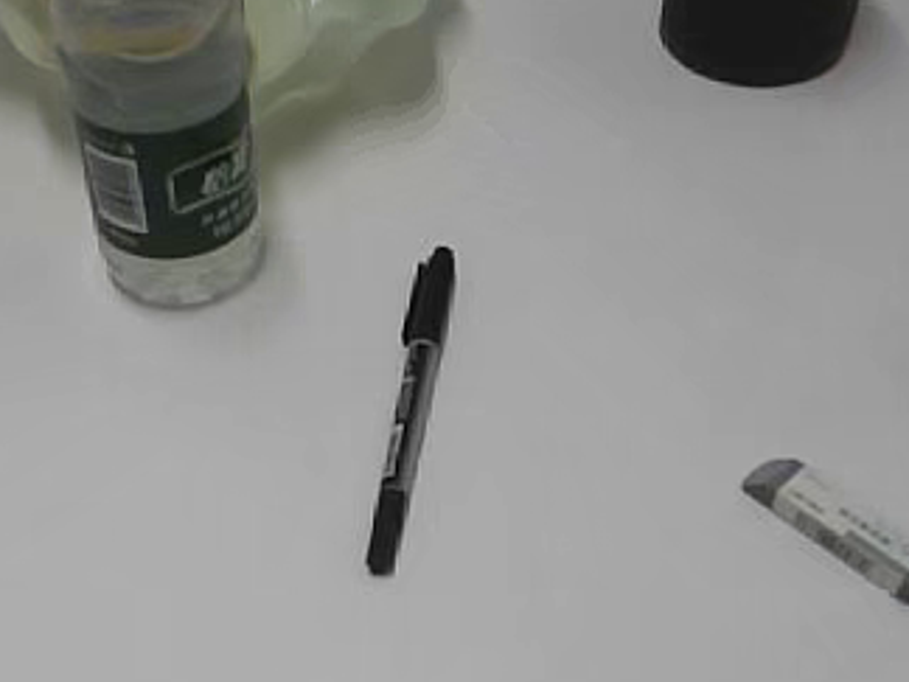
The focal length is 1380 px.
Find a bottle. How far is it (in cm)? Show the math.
Position in the image: (147, 9)
Endpoints: (71, 100), (248, 71)
Span in the image = √((248 − 71)² + (100 − 71)²) = 179 px
Actual span ≈ 5.7 cm
Distance = focal length × actual span ÷ span in the image = 1380 × 5.7 ÷ 179 = 43.9 cm
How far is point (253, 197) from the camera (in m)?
0.486
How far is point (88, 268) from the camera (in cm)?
51.0
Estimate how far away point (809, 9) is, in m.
0.539
